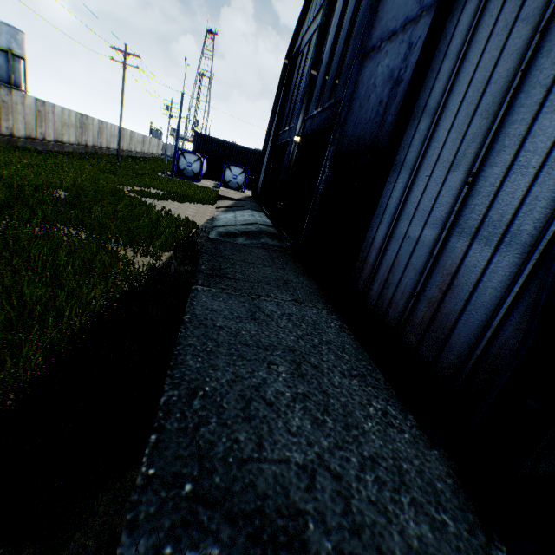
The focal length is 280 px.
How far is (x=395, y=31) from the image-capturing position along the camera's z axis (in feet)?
21.3

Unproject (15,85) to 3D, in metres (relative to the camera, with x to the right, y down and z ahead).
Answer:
(-39.41, -28.86, 41.69)

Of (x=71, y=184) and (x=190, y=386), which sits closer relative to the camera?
(x=190, y=386)

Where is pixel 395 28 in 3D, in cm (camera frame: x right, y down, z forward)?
(278, -586, 652)

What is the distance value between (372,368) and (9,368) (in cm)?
472

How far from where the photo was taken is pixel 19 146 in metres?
18.0

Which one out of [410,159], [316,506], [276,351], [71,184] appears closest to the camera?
[316,506]

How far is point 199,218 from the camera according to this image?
1468 centimetres

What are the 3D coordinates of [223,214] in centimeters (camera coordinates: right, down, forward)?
(-324, -376, 1659)

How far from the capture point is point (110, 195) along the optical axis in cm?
1317

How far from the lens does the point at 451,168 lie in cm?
416

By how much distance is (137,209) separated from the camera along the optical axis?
1127 centimetres

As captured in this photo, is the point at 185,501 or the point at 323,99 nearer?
the point at 185,501

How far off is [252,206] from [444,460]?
1825 cm

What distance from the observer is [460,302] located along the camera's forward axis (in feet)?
11.9

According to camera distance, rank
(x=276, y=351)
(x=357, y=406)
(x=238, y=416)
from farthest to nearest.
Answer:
1. (x=276, y=351)
2. (x=357, y=406)
3. (x=238, y=416)

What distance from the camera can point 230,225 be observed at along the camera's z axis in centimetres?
1373

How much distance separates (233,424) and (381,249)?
13.8 ft

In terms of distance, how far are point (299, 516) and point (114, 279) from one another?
540cm

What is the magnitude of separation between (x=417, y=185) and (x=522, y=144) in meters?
1.66

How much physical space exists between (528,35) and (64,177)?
17.3 metres

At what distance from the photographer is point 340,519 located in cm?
220

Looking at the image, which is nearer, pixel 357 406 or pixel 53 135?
pixel 357 406
